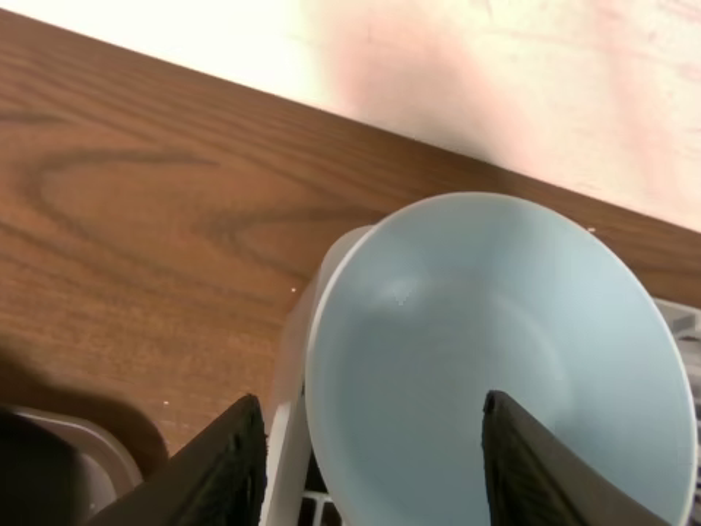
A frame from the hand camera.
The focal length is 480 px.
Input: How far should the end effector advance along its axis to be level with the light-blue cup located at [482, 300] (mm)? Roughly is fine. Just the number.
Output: 81
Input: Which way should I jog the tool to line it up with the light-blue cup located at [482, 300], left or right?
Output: right
